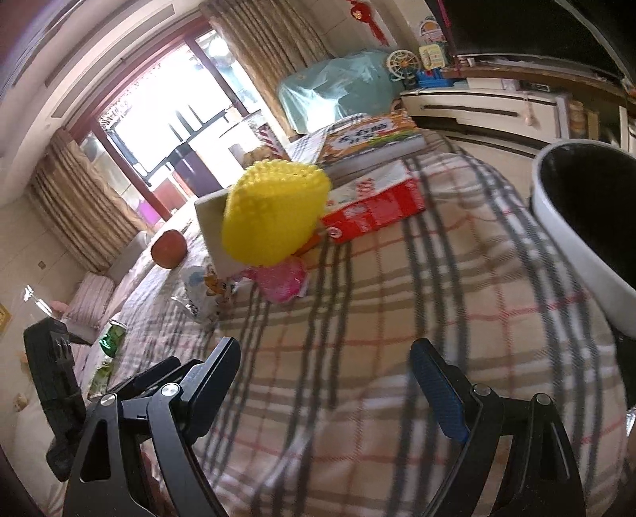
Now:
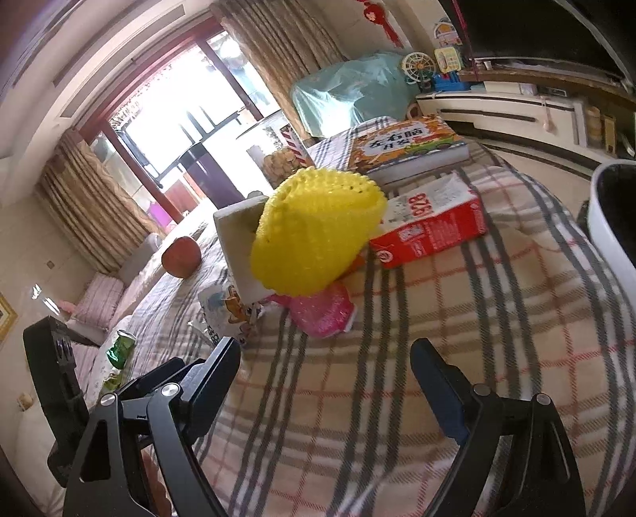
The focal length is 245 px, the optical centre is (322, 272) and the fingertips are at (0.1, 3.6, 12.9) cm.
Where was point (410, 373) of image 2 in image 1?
[350, 327]
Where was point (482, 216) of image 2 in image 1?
[420, 194]
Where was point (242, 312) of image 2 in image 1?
[217, 287]
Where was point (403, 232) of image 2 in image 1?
[348, 211]
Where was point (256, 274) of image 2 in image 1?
[225, 249]
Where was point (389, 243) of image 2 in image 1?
[336, 220]
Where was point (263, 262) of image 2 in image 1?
[230, 238]
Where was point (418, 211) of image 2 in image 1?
[363, 193]
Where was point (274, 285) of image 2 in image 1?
[240, 258]
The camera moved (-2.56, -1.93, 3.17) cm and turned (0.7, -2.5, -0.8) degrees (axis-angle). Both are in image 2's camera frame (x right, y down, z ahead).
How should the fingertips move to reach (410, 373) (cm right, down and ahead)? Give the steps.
Same point in image 1: (350, 327)
Lens distortion: too large to triangulate
Estimated depth ≈ 12.6 cm
Right of the camera ≈ 5.1 cm
Down from the camera ≈ 5.8 cm
Offset = (right, down, depth) − fingertips = (5.1, 5.8, 12.6) − (0.1, 3.6, 12.9) = (5.0, 2.2, -0.3) cm
Between the fingers? no
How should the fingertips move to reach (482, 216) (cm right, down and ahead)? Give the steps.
Same point in image 1: (420, 194)
Lens distortion: too large to triangulate
Estimated depth ≈ 14.0 cm
Right of the camera ≈ 11.1 cm
Down from the camera ≈ -3.9 cm
Offset = (right, down, depth) − fingertips = (11.1, -3.9, 14.0) − (0.1, 3.6, 12.9) = (11.0, -7.5, 1.1) cm
Between the fingers? no
